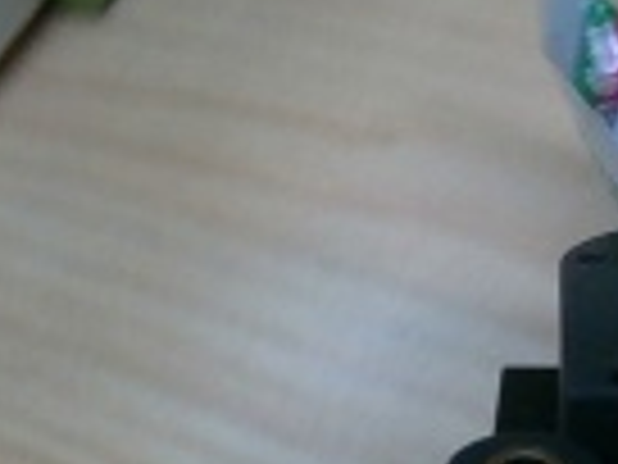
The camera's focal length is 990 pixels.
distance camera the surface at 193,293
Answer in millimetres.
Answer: 168 millimetres.
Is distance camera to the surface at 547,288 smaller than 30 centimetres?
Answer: Yep.
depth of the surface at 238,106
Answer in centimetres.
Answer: 19.0 centimetres.
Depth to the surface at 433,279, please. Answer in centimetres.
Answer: 16.0 centimetres.
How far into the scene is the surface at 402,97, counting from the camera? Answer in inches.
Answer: 7.2 inches.
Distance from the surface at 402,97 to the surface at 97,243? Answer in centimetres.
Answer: 5.8 centimetres.
